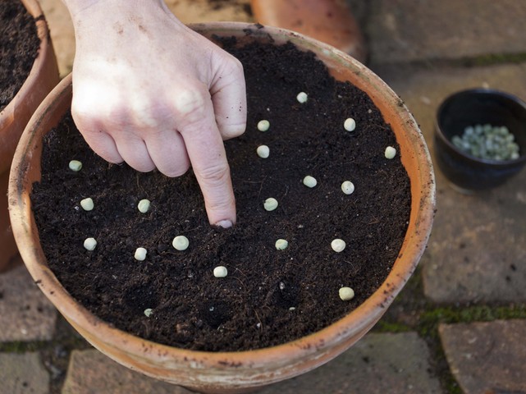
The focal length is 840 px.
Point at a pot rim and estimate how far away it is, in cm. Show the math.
Position in the image: (265, 354)
Edge pixels: (25, 258), (432, 213)
Apparent size = √((432 - 25)² + (258 - 213)²) = 409 px
Real size ≈ 26.5 cm
Distance = focal length · real size / apparent size = 840 · 26.5 / 409 = 54.4 cm
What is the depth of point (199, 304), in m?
0.57
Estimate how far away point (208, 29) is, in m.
0.66
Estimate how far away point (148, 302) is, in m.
0.58
